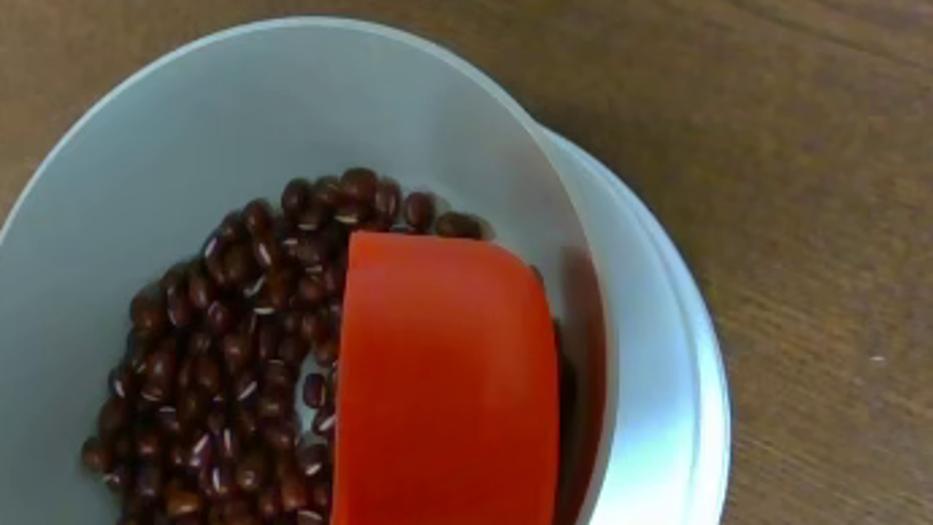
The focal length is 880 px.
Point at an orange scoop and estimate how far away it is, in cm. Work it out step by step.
Position in the image: (447, 363)
Edge pixels: (337, 440), (556, 453)
Apparent size = √((556 − 337)² + (453 − 440)²) = 219 px
Physical size ≈ 2.8 cm
Distance from the camera = focal length × physical size / apparent size = 880 × 2.8 / 219 = 11.3 cm
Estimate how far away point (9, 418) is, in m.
0.177
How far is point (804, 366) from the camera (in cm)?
18.6
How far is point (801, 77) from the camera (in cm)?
19.5
